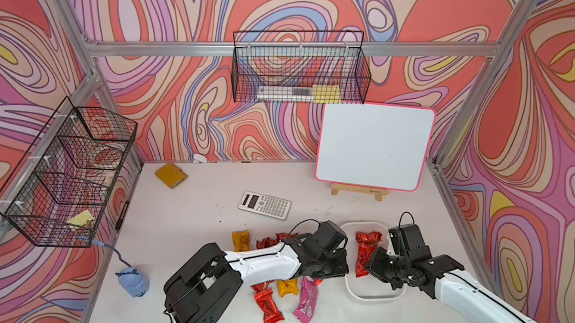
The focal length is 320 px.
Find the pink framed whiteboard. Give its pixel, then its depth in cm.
(378, 145), 104.2 cm
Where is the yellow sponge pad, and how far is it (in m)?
(170, 174), 1.181 m
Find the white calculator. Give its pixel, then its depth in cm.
(259, 204), 108.2 cm
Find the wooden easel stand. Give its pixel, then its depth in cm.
(380, 194), 107.6 cm
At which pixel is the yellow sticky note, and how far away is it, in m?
(85, 217), 0.727 m
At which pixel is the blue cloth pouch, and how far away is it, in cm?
(135, 282), 84.2 cm
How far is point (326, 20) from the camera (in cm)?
88.1
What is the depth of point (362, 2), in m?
0.85
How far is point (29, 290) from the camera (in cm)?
72.5
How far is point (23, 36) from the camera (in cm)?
70.3
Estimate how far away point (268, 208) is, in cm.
106.9
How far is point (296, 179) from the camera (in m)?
1.16
